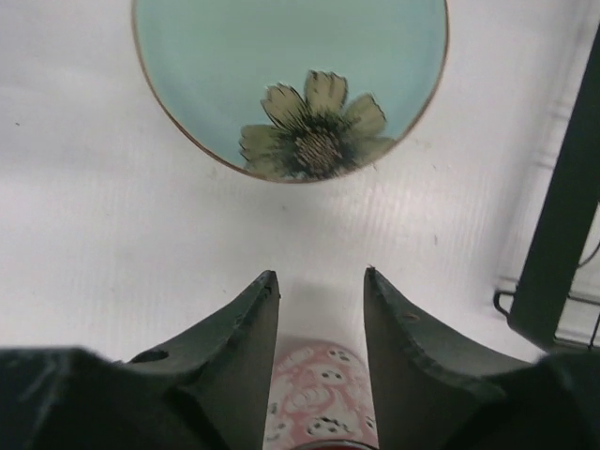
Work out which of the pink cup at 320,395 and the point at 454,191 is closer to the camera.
the pink cup at 320,395
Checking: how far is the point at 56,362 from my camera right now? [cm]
about 3.4 cm
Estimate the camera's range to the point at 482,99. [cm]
about 28.4 cm
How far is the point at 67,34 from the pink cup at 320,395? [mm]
about 283 mm
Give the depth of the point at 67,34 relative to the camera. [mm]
about 276 mm
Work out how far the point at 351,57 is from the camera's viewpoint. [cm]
about 27.2 cm
